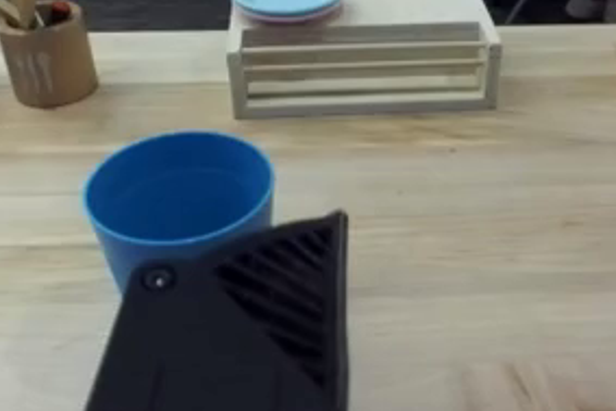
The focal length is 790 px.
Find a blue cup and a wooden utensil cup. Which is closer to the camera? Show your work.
Blue cup: pixel (179, 190), depth ≈ 36.0 cm
Wooden utensil cup: pixel (48, 59), depth ≈ 55.1 cm
Depths: 36.0 < 55.1
Answer: blue cup
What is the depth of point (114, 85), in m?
0.594
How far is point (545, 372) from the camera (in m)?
0.370
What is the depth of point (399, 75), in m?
0.550
